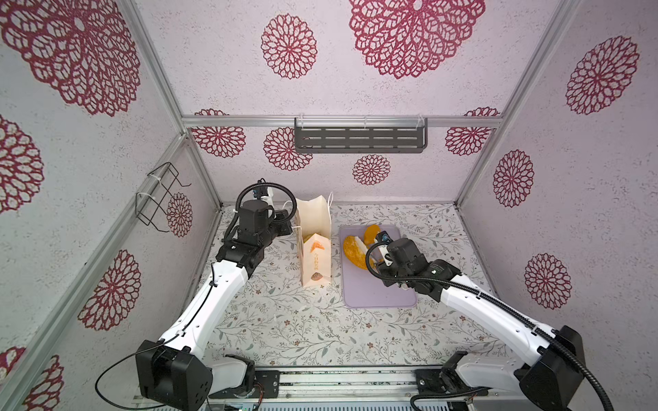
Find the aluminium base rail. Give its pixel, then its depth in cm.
(373, 384), 76.7 cm
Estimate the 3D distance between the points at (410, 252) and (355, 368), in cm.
43.9
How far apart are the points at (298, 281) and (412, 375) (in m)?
0.49
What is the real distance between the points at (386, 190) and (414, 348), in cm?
70.9
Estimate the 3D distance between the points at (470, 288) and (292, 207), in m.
0.42
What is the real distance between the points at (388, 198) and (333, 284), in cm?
55.4
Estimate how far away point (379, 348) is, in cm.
82.3
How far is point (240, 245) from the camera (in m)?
0.56
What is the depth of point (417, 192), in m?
1.26
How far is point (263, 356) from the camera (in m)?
0.81
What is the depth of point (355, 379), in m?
0.78
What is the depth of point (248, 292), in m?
0.95
